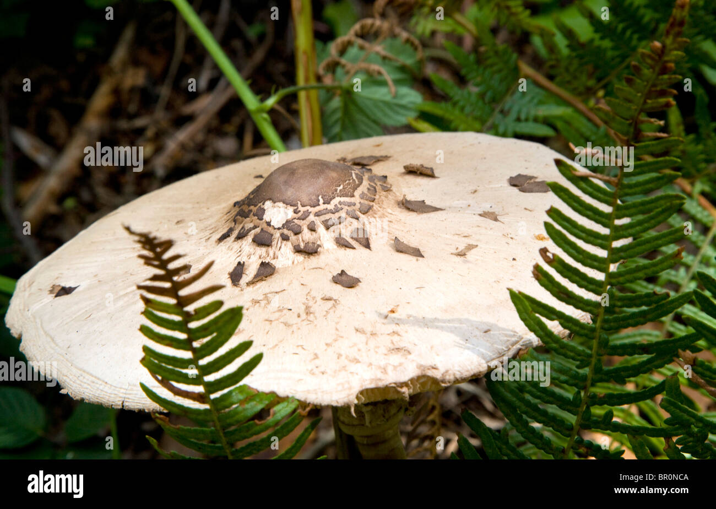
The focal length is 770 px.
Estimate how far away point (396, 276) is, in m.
0.23
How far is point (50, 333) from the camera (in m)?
0.24
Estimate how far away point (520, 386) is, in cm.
22.2
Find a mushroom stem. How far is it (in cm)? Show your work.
Location: (374, 428)
Opposite edges: (336, 410), (405, 448)
Size in the image = sqrt((405 - 336)^2 + (448 - 410)^2) = 79 px
Physical size ≈ 2.7 cm
Distance = focal length * physical size / size in the image = 770 * 2.7 / 79 = 26.3 cm
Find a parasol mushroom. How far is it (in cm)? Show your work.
Location: (315, 275)
Opposite edges: (10, 318), (547, 241)
Size in the image = sqrt((547 - 10)^2 + (318 - 241)^2) = 542 px
Physical size ≈ 17.2 cm
Distance = focal length * physical size / size in the image = 770 * 17.2 / 542 = 24.4 cm
